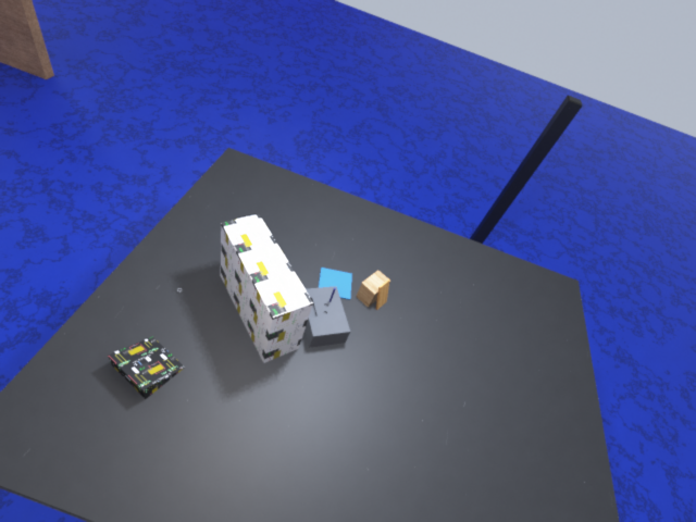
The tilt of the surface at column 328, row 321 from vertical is 90°.
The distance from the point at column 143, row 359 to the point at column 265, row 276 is 28.7 cm.
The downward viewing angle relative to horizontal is 47°.
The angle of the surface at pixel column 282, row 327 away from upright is 0°.
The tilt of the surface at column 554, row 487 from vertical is 90°.
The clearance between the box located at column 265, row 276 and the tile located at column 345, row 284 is 11.3 cm.
